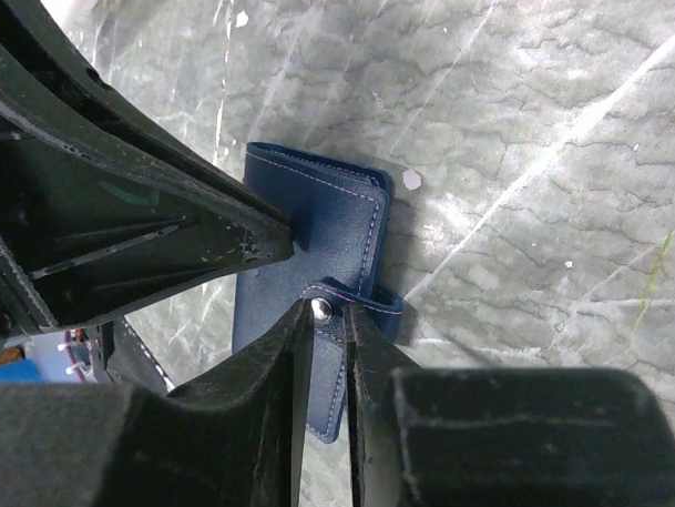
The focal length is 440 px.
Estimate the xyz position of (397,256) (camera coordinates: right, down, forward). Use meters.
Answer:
(0.021, 0.001, 0.156)

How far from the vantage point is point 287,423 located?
0.090 m

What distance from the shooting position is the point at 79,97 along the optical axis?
12.6 cm

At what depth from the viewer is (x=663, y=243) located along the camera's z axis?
0.327 feet

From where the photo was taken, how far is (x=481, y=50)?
12.1 cm

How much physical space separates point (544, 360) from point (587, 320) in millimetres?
18

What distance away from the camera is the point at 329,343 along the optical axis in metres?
0.164

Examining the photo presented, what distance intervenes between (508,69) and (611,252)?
0.055m

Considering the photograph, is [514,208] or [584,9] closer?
[584,9]

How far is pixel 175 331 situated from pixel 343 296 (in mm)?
196

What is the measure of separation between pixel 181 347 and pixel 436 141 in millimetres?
243

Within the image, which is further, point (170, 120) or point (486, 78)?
point (170, 120)

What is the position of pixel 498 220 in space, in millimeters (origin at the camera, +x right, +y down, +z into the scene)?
(47, -10, 127)

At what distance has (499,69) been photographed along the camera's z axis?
4.66 inches

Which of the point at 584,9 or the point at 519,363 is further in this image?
the point at 519,363

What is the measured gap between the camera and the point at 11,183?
122 mm

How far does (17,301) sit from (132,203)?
1.76 inches

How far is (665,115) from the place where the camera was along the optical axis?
0.312ft

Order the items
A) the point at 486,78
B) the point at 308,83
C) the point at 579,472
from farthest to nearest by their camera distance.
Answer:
the point at 308,83, the point at 486,78, the point at 579,472

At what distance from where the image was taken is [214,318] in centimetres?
26.3

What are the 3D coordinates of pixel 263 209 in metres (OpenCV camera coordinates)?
(-0.027, -0.016, 0.159)

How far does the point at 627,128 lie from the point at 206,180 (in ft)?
0.398

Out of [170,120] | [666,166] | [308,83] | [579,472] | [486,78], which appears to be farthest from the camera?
[170,120]
